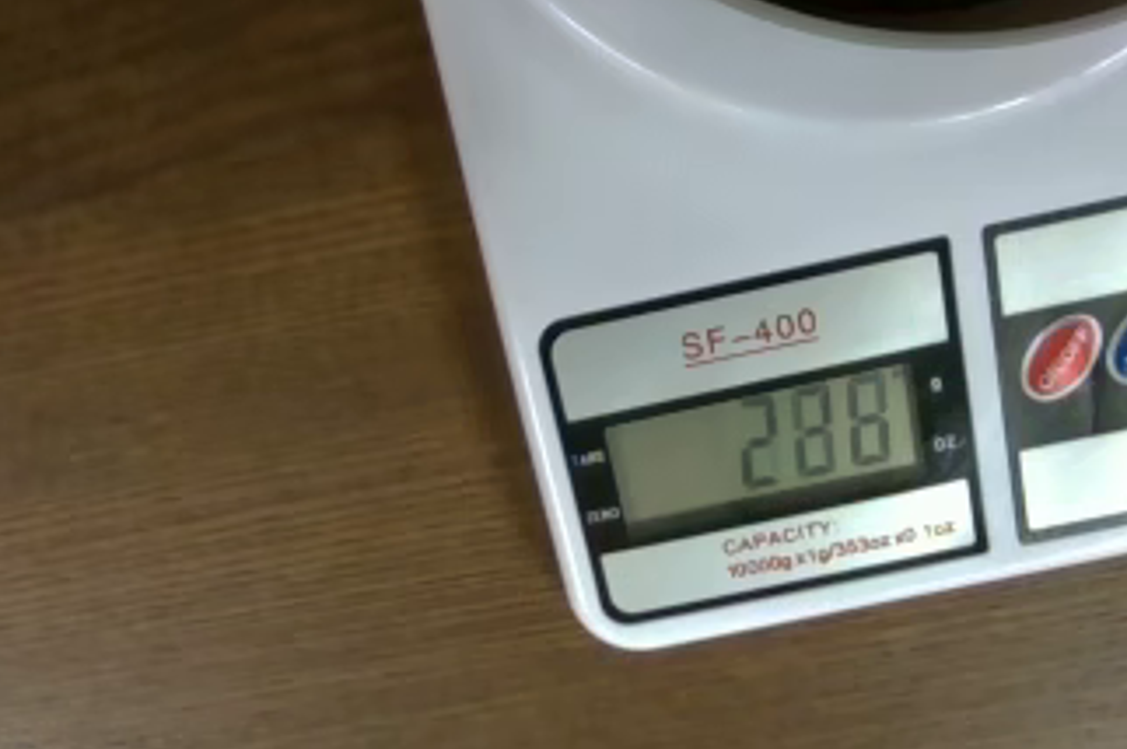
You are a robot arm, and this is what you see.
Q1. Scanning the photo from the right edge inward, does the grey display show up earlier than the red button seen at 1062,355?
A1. no

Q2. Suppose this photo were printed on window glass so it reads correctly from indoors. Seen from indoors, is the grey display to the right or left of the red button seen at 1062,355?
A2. left

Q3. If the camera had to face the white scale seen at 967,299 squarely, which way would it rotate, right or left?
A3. right

